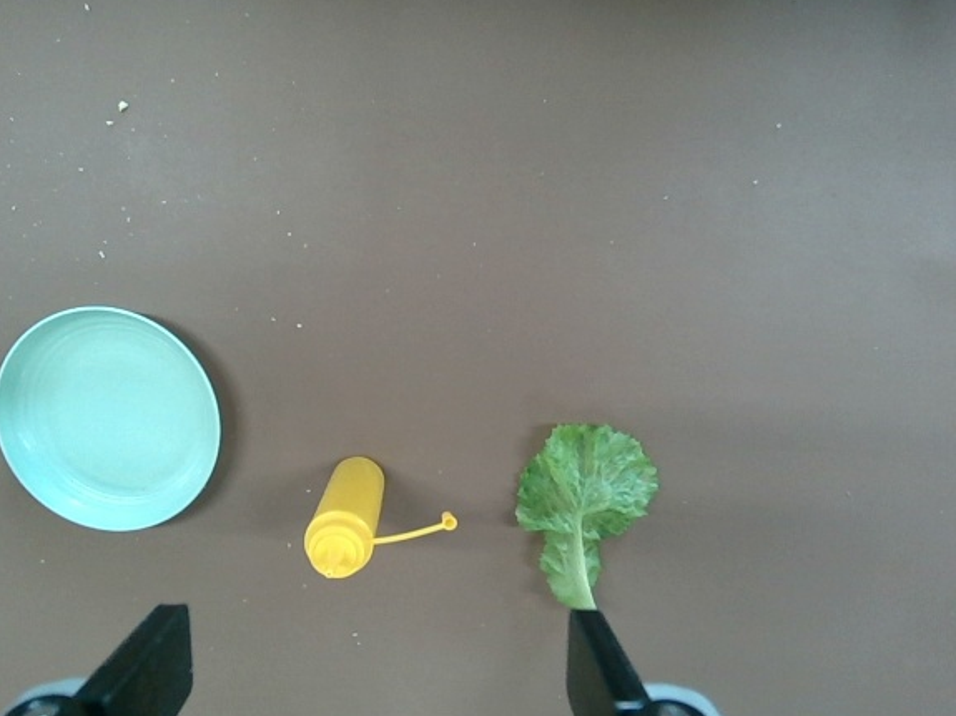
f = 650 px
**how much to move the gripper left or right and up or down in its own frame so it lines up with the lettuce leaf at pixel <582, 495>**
It's 0.15 m right and 0.08 m down.

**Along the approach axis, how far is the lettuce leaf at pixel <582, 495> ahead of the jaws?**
0.39 m ahead.

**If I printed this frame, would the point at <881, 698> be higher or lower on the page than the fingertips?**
The point at <881, 698> is lower in the frame.

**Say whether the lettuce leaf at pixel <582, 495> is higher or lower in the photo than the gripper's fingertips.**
The lettuce leaf at pixel <582, 495> is higher in the photo.

